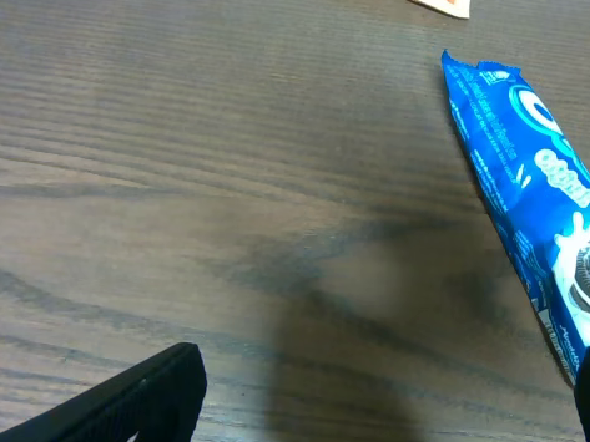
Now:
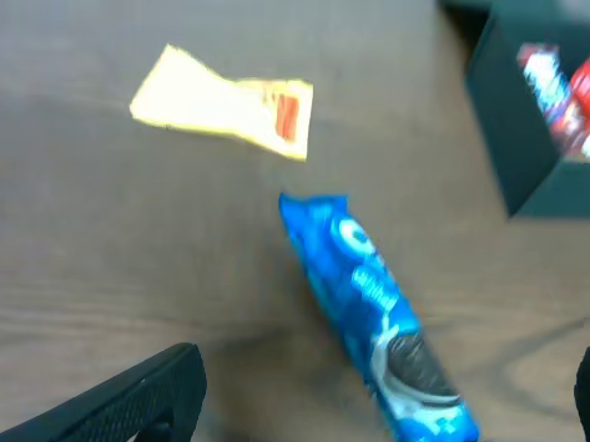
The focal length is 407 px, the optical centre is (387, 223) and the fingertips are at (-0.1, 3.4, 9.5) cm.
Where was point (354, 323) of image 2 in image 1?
[533, 216]
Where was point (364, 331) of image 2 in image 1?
[547, 228]
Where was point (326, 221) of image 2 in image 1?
[500, 85]
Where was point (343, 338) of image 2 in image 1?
[513, 235]
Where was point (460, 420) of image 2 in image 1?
out of view
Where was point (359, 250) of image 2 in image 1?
[544, 126]
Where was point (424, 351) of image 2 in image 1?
out of view
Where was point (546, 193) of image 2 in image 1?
out of view
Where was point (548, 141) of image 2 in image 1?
out of view
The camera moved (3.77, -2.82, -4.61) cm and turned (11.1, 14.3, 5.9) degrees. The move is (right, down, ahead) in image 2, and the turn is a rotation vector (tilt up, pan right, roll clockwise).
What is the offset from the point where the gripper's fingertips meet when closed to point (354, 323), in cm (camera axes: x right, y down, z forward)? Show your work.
Match in image 1: (533, 216)
Lens distortion: small
Corrected for the turn = (533, 216) rotated by (-11.1, -14.3, -5.9) degrees = (429, 285)
Parallax in x = 429 - 354 = 75 px
Pixels from centre = 429 - 387 = 42 px
Depth = (focal length * move right - pixels from centre * move ahead) / parallax = (407 * 3.77 - 42 * (-4.61)) / 75 = (1534.39 - (-193.62)) / 75 = 1728.01 / 75 = 23.0 cm
Right of the camera = (x - centre x) * depth / focal length = (354 - 387) * 23.0 / 407 = -1.9 cm
Down from the camera = (y - centre y) * depth / focal length = (323 - 223) * 23.0 / 407 = 5.7 cm
Offset = (right, down, depth) - fingertips = (-1.9, 5.7, 23.0) - (-0.1, 3.4, 9.5) = (-1.8, 2.3, 13.5) cm
If I closed now, would that point be between the fingertips? no
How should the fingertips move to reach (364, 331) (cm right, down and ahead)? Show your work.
Match in image 1: (547, 228)
Lens distortion: small
Corrected for the turn = (547, 228) rotated by (-11.1, -14.3, -5.9) degrees = (443, 295)
Parallax in x = 443 - 364 = 79 px
Pixels from centre = 443 - 387 = 56 px
Depth = (focal length * move right - pixels from centre * move ahead) / parallax = (407 * 3.77 - 56 * (-4.61)) / 79 = (1534.39 - (-258.16)) / 79 = 1792.55 / 79 = 22.7 cm
Right of the camera = (x - centre x) * depth / focal length = (364 - 387) * 22.7 / 407 = -1.3 cm
Down from the camera = (y - centre y) * depth / focal length = (331 - 223) * 22.7 / 407 = 6.0 cm
Offset = (right, down, depth) - fingertips = (-1.3, 6.0, 22.7) - (-0.1, 3.4, 9.5) = (-1.2, 2.6, 13.2) cm
If I closed now, would that point be between the fingertips? no
